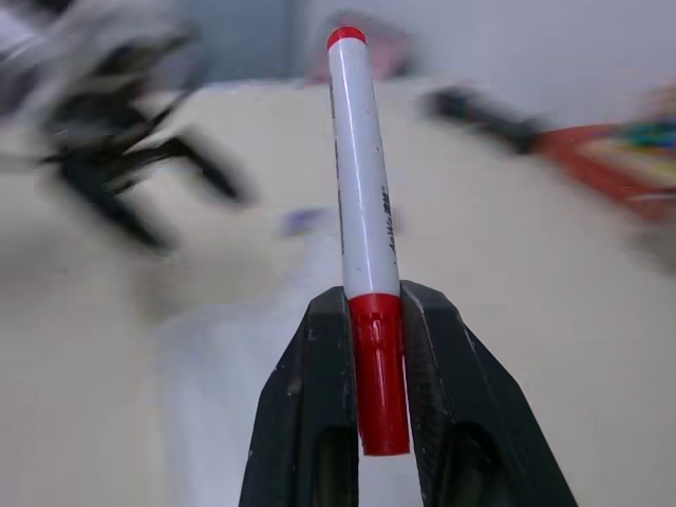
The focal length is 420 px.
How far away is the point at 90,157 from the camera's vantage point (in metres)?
0.232

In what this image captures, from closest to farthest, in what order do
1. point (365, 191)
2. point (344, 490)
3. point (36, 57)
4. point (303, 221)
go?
1. point (344, 490)
2. point (365, 191)
3. point (36, 57)
4. point (303, 221)

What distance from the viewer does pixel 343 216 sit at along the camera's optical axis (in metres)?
0.108

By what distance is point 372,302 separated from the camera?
9.0cm

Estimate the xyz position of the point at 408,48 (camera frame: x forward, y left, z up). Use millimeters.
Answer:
(918, -169, 457)

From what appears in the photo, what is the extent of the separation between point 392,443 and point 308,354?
2.6 centimetres

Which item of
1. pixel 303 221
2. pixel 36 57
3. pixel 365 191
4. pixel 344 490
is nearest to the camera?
pixel 344 490

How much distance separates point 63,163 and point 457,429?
0.803 ft

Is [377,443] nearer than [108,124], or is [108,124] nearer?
[377,443]

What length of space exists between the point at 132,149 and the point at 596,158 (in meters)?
0.532

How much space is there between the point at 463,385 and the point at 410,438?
0.024m

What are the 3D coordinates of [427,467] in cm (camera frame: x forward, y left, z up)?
(6.7, -1.5, -3.4)

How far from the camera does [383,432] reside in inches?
3.13

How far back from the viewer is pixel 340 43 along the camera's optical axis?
5.34 inches

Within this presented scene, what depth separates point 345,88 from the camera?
0.401ft

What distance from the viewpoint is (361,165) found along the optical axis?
0.363ft

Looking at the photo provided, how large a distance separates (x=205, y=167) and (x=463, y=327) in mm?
229

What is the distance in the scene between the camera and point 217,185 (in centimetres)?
26.8

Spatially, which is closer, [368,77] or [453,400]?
[453,400]

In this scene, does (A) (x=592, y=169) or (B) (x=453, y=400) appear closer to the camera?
(B) (x=453, y=400)

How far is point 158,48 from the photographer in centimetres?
21.4

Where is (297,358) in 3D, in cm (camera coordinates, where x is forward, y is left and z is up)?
(7.3, 0.6, -1.8)

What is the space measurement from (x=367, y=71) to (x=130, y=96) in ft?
0.530
